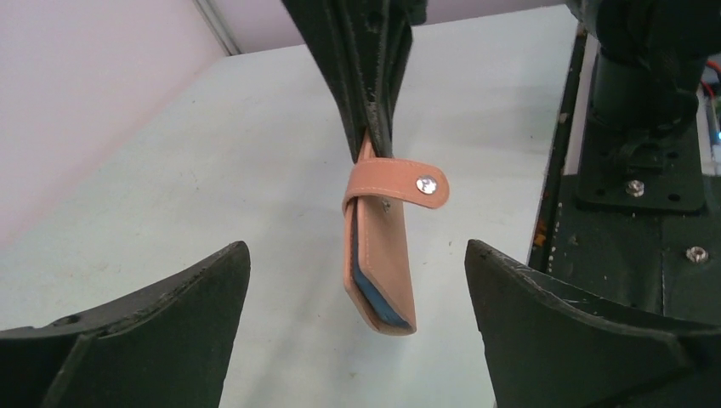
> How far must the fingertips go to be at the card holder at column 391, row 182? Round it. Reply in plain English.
Approximately 0.04 m.
